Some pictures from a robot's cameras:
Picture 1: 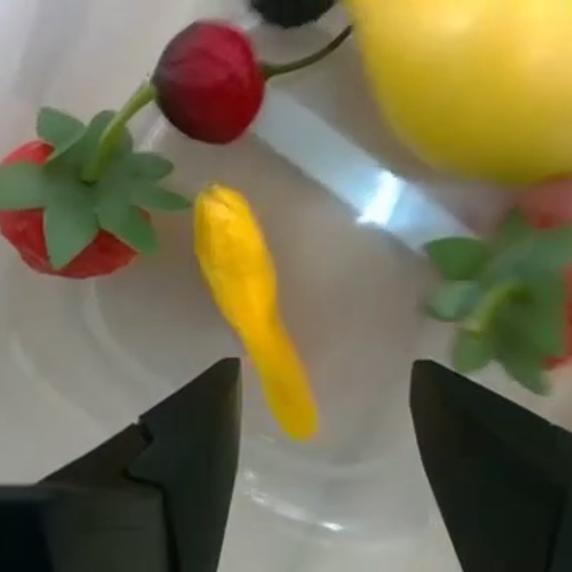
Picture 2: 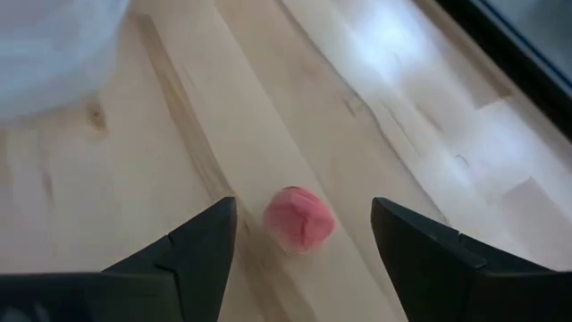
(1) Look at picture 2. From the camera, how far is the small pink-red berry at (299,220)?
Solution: About 12.0 cm
